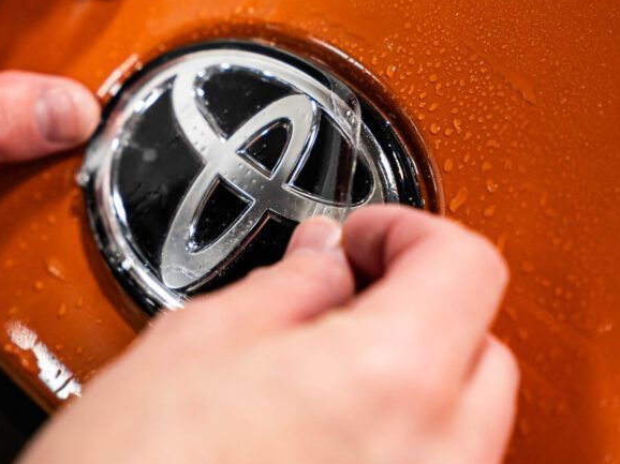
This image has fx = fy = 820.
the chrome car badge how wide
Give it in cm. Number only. 9.0
